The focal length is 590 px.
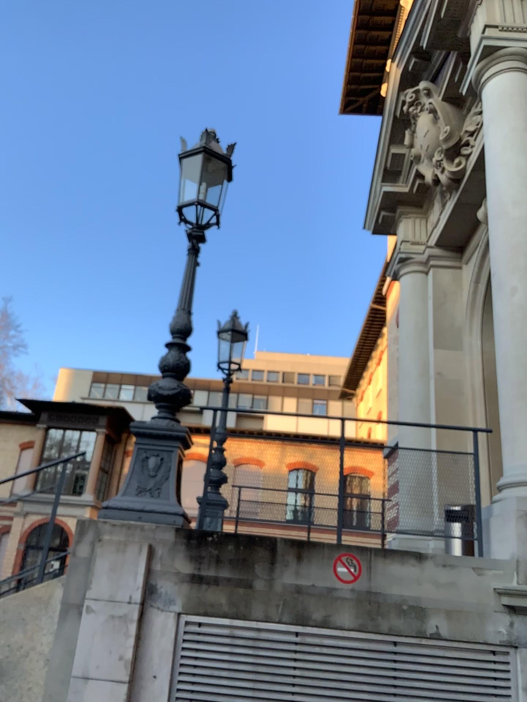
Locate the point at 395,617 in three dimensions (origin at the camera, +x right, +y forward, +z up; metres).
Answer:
(0.90, 3.98, -1.85)

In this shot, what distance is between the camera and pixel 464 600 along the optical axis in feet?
13.1

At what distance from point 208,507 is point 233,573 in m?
0.69

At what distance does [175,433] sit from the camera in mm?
4727

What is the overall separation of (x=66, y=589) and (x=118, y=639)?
0.50 metres

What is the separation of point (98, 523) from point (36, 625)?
79cm

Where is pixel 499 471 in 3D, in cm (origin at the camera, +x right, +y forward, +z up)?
(191, 473, -103)

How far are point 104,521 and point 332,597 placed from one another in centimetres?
169

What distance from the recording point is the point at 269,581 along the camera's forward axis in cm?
405

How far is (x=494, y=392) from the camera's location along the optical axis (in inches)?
193

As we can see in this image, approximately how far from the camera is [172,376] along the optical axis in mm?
4934

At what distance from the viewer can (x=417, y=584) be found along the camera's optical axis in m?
4.05

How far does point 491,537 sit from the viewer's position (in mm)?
4238

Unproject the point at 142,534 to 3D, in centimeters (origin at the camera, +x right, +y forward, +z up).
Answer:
(-85, 416, -135)

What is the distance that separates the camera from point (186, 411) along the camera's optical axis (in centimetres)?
496

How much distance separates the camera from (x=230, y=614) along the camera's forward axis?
3.99m
